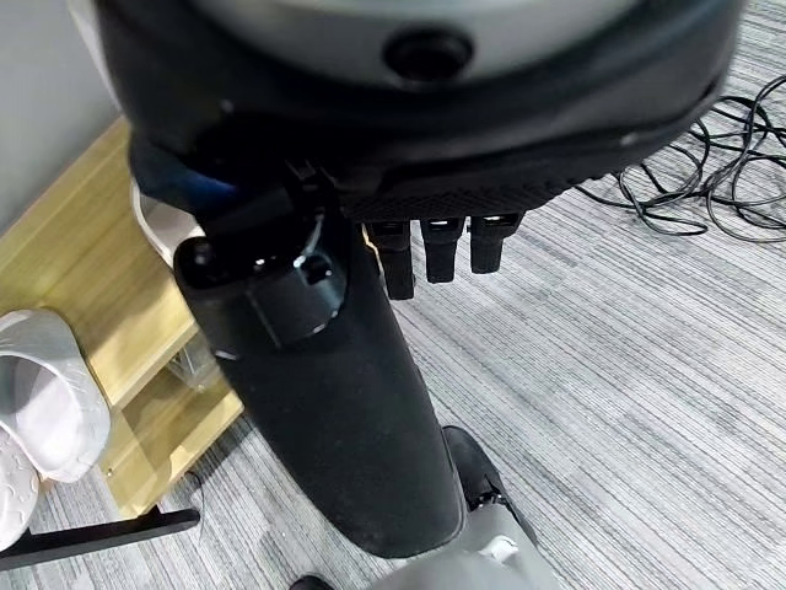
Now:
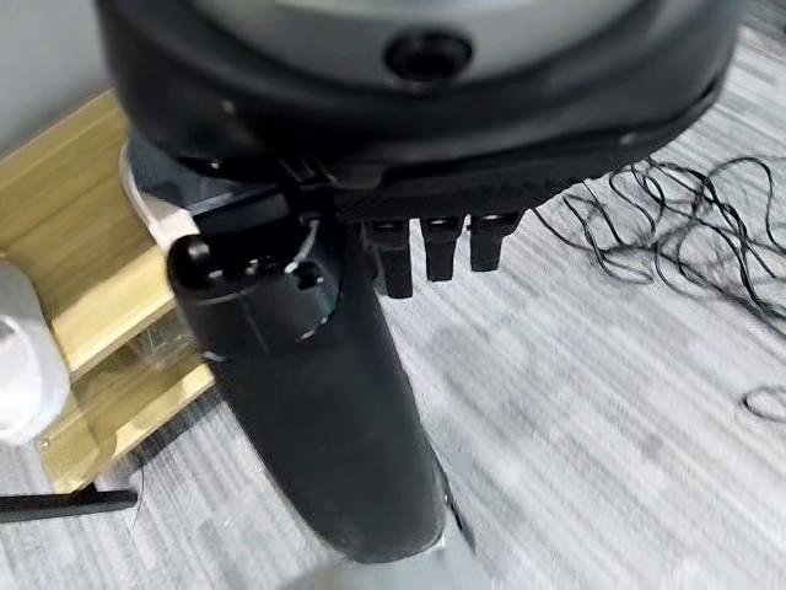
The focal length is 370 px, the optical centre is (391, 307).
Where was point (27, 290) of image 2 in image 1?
[65, 334]
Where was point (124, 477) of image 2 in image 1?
[186, 497]
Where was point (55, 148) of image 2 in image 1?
[72, 195]
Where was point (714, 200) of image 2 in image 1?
[767, 127]
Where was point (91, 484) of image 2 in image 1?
[155, 507]
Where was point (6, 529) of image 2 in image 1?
[89, 555]
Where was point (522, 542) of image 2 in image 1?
[588, 535]
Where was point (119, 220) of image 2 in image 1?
[138, 254]
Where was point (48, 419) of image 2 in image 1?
[95, 454]
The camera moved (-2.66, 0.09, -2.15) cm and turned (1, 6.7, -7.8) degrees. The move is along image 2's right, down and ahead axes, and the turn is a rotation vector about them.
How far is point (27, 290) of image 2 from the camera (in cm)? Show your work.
Same point in image 1: (65, 334)
Lens distortion: small
Without the rotation = (65, 334) rotated by (-1, -6.7, 7.8) degrees = (-22, 291)
Shift in x = -22 - 27 = -49 px
Pixels from centre = -22 - 391 = -413 px
Depth = (focal length * move right - pixels from centre * move ahead) / shift = (370 * (-2.66) - (-413) * (-2.15)) / (-49) = (-984.2 - 887.95) / (-49) = -1872.15 / (-49) = 38.2 cm
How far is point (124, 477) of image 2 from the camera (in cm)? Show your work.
Same point in image 1: (186, 497)
Lens distortion: small
Without the rotation = (186, 497) rotated by (-1, -6.7, 7.8) degrees = (96, 486)
Shift in x = 96 - 124 = -28 px
Pixels from centre = 96 - 391 = -295 px
Depth = (focal length * move right - pixels from centre * move ahead) / shift = (370 * (-2.66) - (-295) * (-2.15)) / (-28) = (-984.2 - 634.25) / (-28) = -1618.45 / (-28) = 57.8 cm
